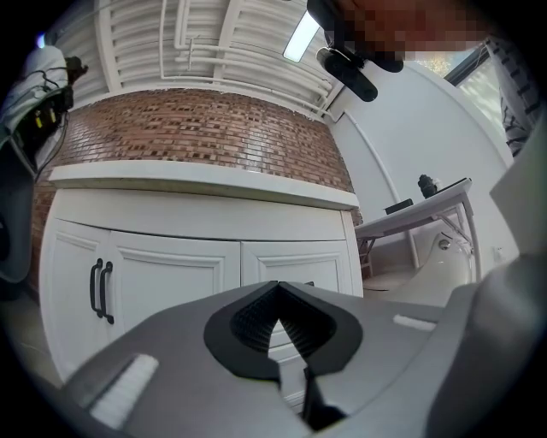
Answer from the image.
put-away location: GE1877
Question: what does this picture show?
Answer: a gripper's view of a white cabinet against a brick wall, with a small table off to the right.

Question: Give me the range from the camera to the cabinet at (172,266). Report lengths in centimeters. Leave out the unit.
Answer: 19.3

Question: Let me know the depth of point (373,239). Report lengths in centimeters. Leave out the unit.
Answer: 82.7

Question: Is point (214,256) further back in the scene than point (372,141)?
Answer: no

Question: What's the camera depth reading for point (302,129) in centimeters? Leave out the unit.
Answer: 130.8

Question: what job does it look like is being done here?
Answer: it's not clear, but a gripper is in front of a white cabinet and doesn't seem to be holding anything.

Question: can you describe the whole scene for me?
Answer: a wide, round-edged view shows a white cabinet with dark handles in front of a brick wall, under a white ceiling with pipes and a bright light. on the right there's a small light-coloured table with a couple of dark items on it, next to a white wall. gripper parts fill the bottom of the view, and some dark equipment shows at the left and top.

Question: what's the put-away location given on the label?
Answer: GE1877

